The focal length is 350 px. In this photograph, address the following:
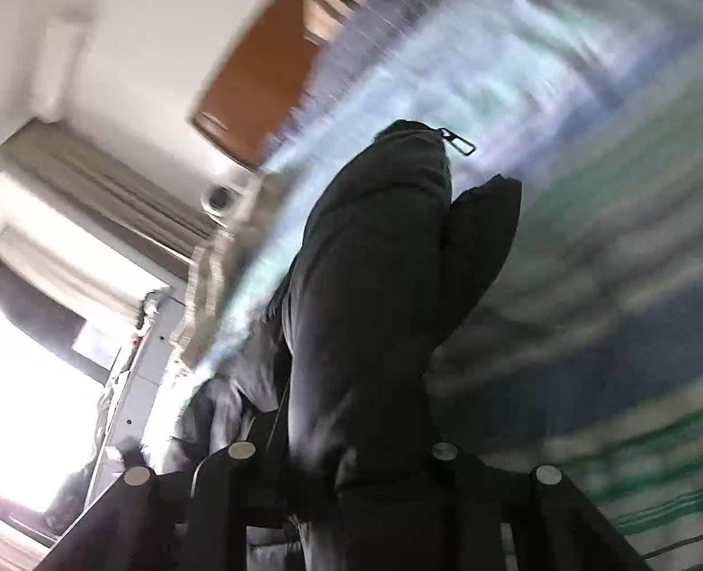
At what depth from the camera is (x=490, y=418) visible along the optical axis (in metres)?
0.157

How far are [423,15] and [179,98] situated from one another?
1.523 m

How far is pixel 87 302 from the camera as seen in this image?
2.243 meters

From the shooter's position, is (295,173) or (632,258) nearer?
(632,258)

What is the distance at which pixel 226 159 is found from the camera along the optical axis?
2.039m

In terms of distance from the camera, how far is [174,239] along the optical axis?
2194 mm

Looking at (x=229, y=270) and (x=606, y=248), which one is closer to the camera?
(x=606, y=248)

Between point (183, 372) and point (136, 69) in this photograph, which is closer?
point (183, 372)

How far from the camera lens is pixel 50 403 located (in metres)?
1.864

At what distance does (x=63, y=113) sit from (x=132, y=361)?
1.950m

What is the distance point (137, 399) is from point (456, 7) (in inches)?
94.87

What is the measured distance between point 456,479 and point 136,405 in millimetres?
2226

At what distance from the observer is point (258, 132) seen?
1.745 metres

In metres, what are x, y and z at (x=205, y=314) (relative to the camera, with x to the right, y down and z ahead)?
(-0.343, 0.068, 0.773)

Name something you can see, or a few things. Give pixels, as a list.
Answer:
- black jacket [375,296]
- bright window [6,381]

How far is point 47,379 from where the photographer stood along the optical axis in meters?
1.917

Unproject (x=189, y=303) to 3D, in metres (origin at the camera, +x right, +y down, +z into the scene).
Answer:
(-0.434, 0.047, 0.869)

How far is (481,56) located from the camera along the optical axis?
1.449ft
